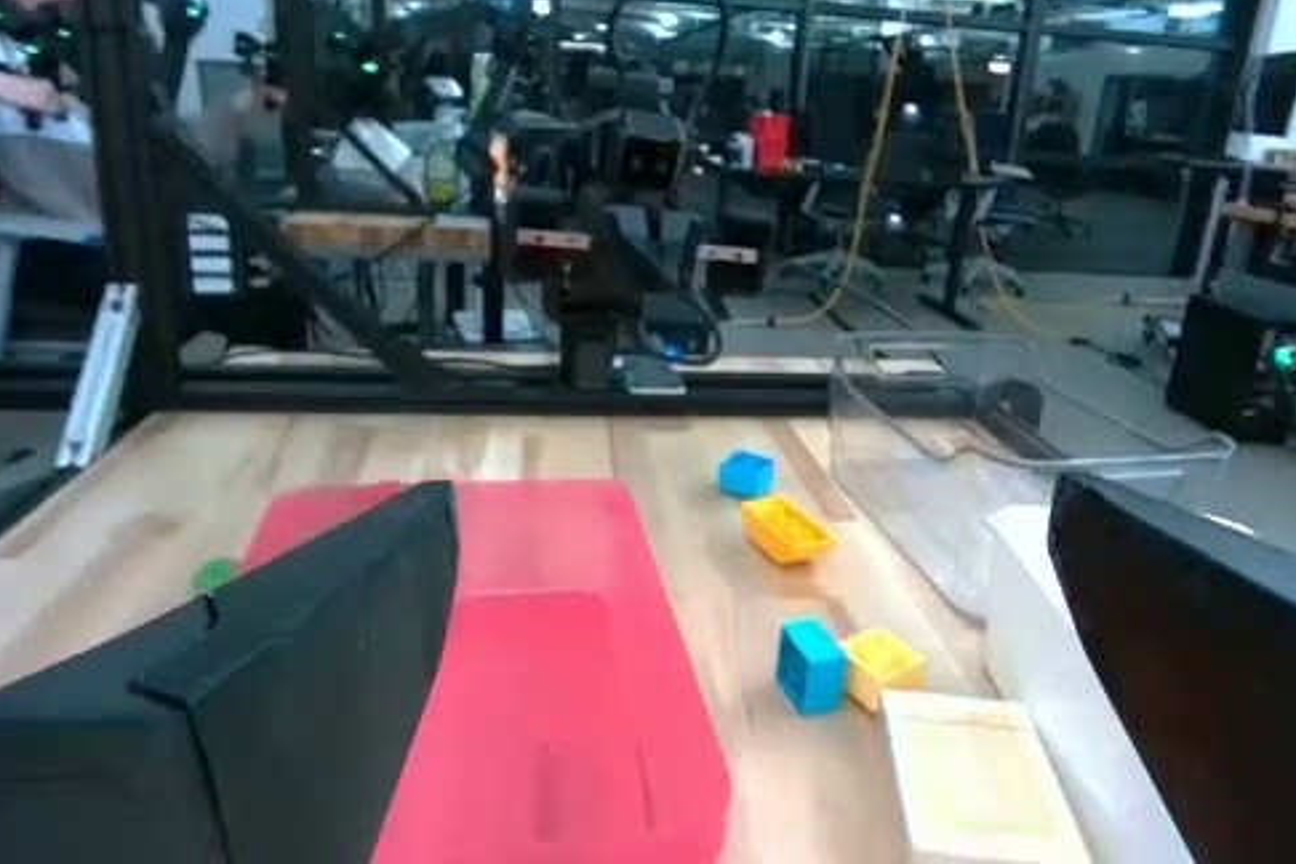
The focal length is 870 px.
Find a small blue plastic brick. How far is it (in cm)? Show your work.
Position in the image: (809, 652)
Opposite edges: (812, 620), (812, 716)
Size in pixels = 716 - 620 = 96 px
Real size ≈ 4.4 cm
Distance = focal length × real size / size in pixels = 870 × 4.4 / 96 = 39.9 cm
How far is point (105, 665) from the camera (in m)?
0.063
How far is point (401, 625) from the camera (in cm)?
8.9
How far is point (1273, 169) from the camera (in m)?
3.463
